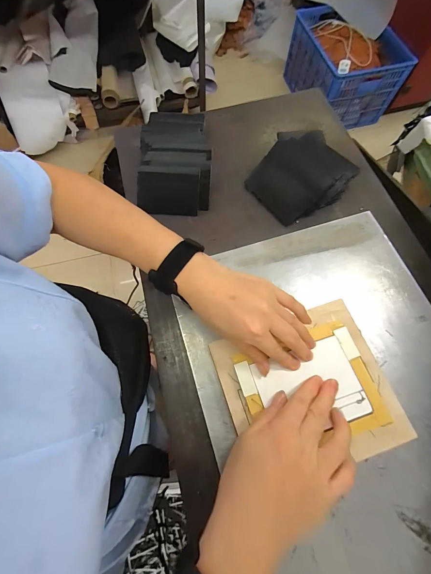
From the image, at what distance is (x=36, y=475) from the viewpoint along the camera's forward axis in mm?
197

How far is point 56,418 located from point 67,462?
0.103 ft

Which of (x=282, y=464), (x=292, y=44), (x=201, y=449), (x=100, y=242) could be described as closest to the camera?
(x=282, y=464)

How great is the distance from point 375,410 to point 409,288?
173 mm

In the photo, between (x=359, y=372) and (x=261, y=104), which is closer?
(x=359, y=372)

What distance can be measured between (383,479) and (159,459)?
281mm

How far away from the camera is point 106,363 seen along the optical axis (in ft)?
1.01

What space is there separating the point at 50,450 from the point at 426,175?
45.69 inches

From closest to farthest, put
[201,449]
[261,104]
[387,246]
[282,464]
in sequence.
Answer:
[282,464] → [201,449] → [387,246] → [261,104]

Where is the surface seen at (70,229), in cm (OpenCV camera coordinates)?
(-16.4, -6.6, 30.7)

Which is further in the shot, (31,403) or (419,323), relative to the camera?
(419,323)

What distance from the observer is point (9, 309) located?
209 mm

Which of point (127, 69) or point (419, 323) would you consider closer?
point (419, 323)

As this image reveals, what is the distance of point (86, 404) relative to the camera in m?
0.25

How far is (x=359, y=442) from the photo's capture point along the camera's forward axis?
0.33 m

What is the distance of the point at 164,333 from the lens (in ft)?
1.34

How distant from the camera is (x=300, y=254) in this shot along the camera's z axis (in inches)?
16.35

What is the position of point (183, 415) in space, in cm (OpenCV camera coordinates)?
(-4.1, 15.6, 37.4)

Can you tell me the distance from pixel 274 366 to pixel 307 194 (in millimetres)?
261

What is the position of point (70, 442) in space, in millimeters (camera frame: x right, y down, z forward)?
(-111, 116, 224)

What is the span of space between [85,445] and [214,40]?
2413mm

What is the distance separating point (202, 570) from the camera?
23.0 cm

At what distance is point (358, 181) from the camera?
48.1 cm
